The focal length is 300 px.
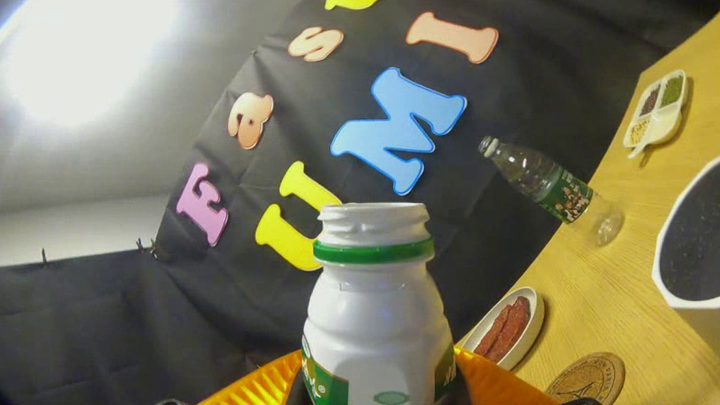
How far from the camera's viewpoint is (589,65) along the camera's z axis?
56.0 cm

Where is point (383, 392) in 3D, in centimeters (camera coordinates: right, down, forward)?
(0.6, 6.9, 7.9)

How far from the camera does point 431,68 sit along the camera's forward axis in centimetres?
76.6

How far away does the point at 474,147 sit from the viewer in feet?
2.278

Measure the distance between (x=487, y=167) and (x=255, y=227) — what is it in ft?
2.426

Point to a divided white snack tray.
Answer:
(656,111)

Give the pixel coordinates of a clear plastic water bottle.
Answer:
[550,189]

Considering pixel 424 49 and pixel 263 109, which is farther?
pixel 263 109

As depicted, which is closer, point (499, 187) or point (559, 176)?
point (559, 176)

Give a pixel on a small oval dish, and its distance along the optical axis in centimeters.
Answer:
(509,327), 33.5 centimeters

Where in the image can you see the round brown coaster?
(589,378)

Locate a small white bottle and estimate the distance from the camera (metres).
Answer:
(375,346), 0.082 metres

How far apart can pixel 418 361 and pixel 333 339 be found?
1.11 inches

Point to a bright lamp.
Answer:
[79,41]

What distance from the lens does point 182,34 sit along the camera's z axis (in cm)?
95.8

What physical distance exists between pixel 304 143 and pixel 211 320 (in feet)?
2.619

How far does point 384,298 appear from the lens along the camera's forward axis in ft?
0.285

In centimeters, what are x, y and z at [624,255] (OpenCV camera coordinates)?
(27.9, 5.6, 22.5)

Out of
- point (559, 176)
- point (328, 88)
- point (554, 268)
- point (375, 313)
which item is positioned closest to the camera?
point (375, 313)

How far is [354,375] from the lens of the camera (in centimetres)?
8.1

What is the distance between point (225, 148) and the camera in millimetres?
1081

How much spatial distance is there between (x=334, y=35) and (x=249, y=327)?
1197mm

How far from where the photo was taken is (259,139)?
100.4 cm
